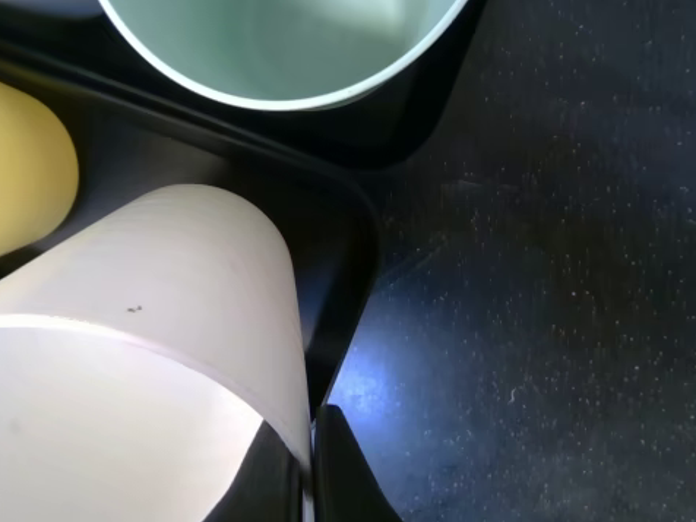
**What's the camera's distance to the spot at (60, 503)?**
Maybe 10.0 centimetres.

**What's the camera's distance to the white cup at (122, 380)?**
Maybe 11.9 centimetres.

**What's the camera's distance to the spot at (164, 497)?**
Maybe 10.6 centimetres.

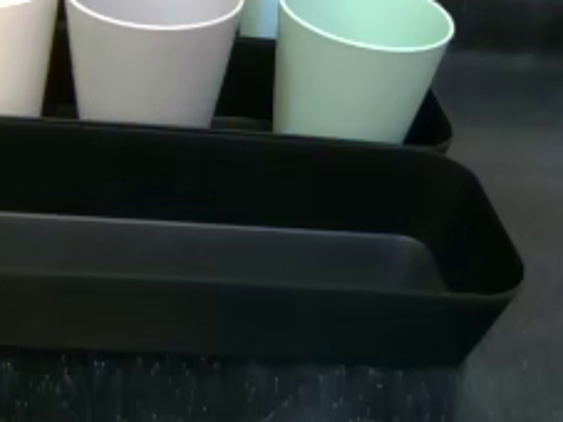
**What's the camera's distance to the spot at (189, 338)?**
Maybe 28.0 centimetres.

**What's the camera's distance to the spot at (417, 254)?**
Maybe 34.8 centimetres.

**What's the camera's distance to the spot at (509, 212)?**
Maybe 39.2 centimetres.

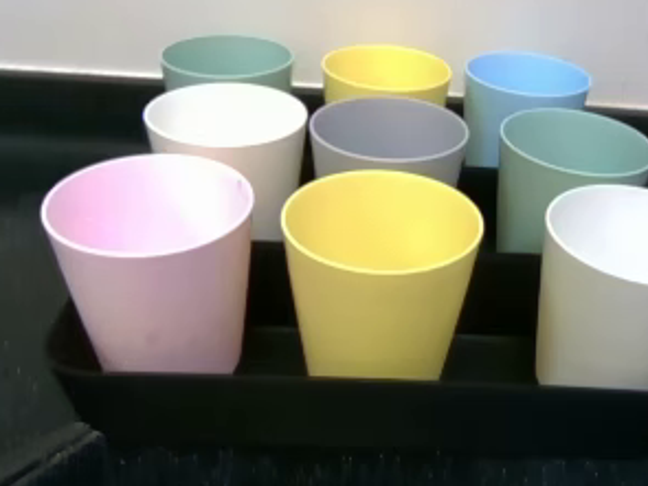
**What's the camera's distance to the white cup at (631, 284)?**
Maybe 23.1 centimetres.

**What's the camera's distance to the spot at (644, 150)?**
Maybe 32.3 centimetres.

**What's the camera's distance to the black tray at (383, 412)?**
Maybe 26.6 centimetres.

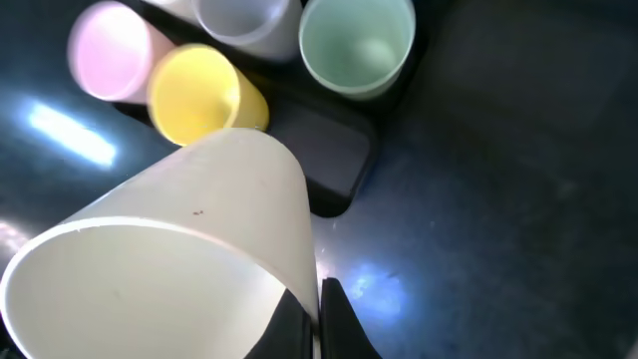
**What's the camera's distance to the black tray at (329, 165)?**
Maybe 29.6 centimetres.

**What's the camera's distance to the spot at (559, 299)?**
Maybe 25.8 centimetres.

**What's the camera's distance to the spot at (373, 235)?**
Maybe 29.1 centimetres.

